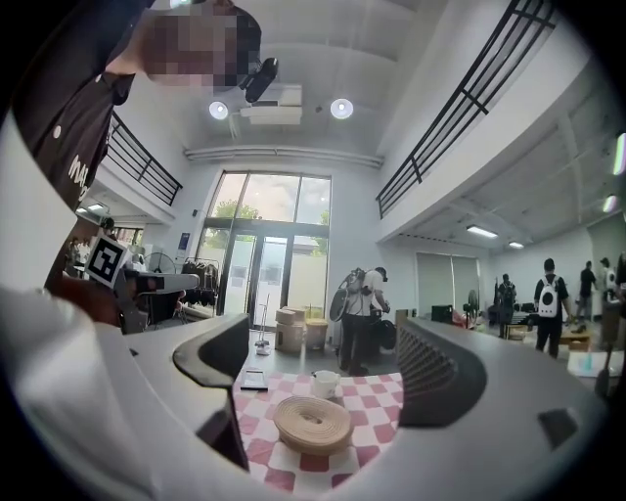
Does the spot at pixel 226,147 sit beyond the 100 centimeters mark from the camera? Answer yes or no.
yes

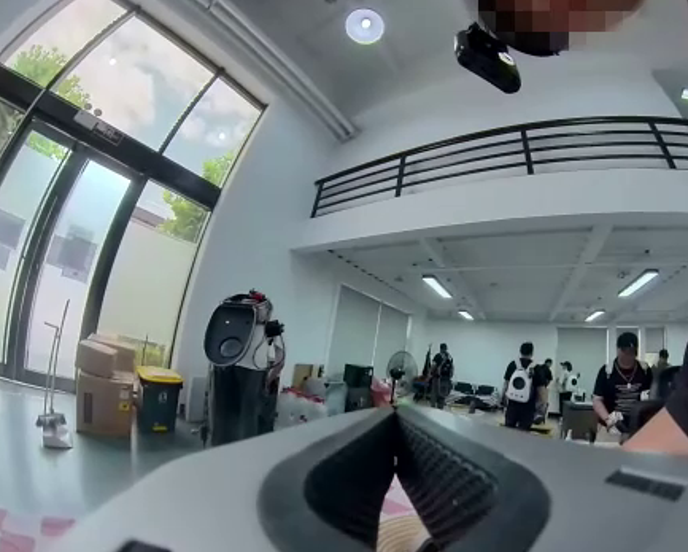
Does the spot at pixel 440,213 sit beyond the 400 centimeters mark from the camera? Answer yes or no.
no

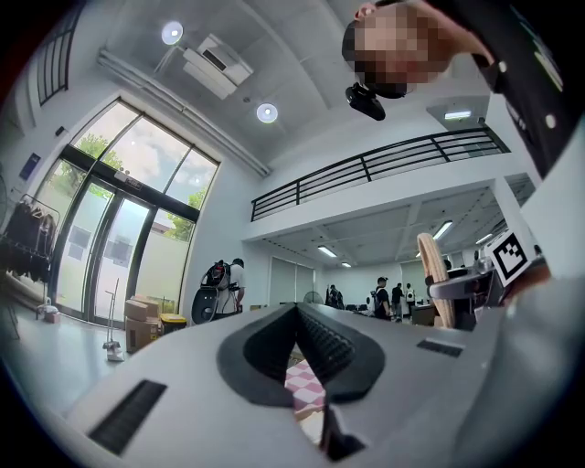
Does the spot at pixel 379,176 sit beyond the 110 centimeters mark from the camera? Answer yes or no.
yes

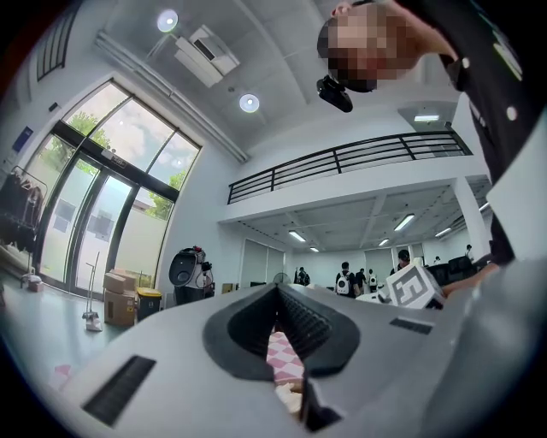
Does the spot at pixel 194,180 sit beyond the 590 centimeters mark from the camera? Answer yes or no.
no

